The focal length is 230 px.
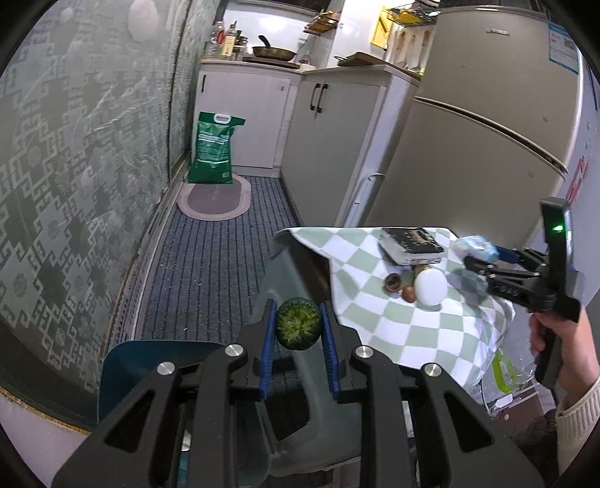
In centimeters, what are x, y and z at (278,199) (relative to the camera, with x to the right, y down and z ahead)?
(-11.0, -27.9, 127.5)

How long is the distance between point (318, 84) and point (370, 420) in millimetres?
1060

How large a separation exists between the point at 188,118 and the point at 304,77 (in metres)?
0.745

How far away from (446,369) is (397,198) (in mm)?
464

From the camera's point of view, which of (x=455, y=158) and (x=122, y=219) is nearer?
(x=455, y=158)

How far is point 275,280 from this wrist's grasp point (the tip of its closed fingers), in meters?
0.153

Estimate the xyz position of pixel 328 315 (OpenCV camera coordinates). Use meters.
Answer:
(0.014, 0.031, 0.105)

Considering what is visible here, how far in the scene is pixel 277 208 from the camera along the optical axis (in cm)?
118.8

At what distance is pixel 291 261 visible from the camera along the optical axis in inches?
9.86

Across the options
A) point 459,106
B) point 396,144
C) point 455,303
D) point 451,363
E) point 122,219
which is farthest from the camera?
point 396,144

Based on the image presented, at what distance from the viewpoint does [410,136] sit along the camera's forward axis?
0.465 metres

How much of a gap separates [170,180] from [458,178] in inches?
41.48

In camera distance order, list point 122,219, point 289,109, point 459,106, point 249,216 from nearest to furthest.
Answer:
point 459,106 < point 122,219 < point 249,216 < point 289,109

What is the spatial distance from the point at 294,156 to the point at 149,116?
782mm

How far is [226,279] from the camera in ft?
2.470

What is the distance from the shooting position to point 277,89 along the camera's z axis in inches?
43.20

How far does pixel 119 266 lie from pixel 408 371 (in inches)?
24.36

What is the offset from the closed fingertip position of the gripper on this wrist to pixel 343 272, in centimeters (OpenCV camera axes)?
(4.0, -1.4, 6.9)

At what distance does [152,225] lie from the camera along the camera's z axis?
695 mm

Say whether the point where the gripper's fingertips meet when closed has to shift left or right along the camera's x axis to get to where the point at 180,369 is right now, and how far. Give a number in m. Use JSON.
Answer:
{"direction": "left", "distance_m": 0.041}

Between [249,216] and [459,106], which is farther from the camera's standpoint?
[249,216]

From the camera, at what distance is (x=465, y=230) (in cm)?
33.6

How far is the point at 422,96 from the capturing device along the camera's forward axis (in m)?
0.401

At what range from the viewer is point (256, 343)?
0.278 ft

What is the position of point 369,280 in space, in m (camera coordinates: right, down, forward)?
(0.075, 0.033, 0.232)

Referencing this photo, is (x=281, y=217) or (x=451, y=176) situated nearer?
(x=451, y=176)

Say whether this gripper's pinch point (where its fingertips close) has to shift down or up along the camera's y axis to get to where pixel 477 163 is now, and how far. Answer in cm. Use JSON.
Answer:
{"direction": "up", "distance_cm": 18.5}
